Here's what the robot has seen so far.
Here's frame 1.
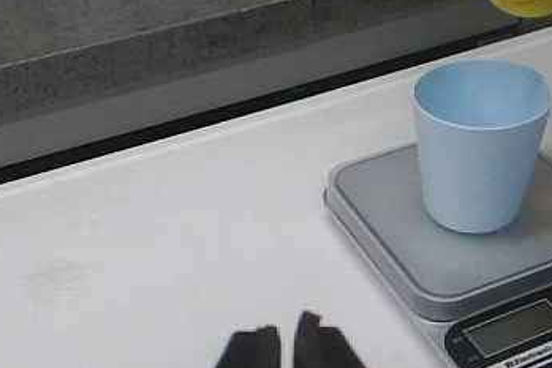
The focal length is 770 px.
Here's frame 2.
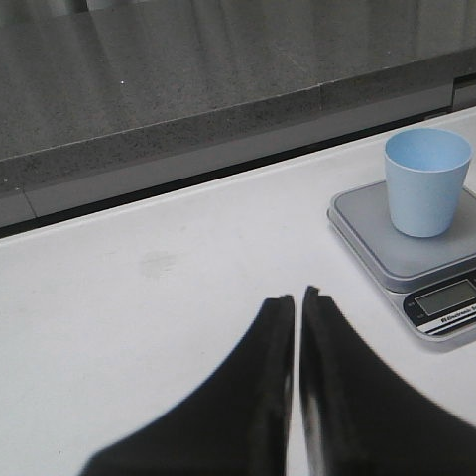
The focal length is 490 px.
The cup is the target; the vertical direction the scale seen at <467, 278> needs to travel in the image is up.
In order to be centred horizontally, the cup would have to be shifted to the left.
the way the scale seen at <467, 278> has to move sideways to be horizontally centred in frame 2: left.
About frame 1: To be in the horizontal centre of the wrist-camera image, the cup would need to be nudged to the left.
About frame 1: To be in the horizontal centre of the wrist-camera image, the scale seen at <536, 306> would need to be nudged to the left.
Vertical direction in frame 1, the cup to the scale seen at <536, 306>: down.
